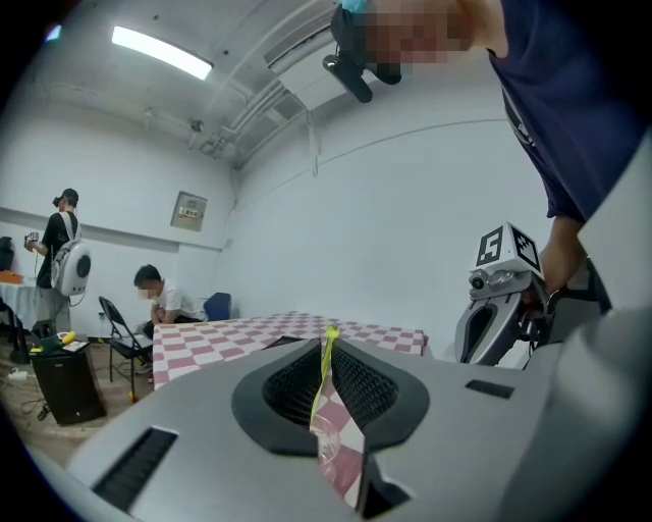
**Question:** Who's farther from the camera here, the surface at (359, 205) or the surface at (325, 122)?
**Answer:** The surface at (325, 122).

**Question:** The surface at (317, 230) vs the surface at (235, 343): is the first one nearer the camera?
**Answer:** No.

**Question:** Which sits in front relative to the camera, the surface at (434, 175) or the surface at (308, 297)?
**Answer:** The surface at (434, 175).

**Question:** Not the pixel distance, the real one: how far is the surface at (235, 343) from the surface at (308, 297)?
**Answer:** 28.9 inches.

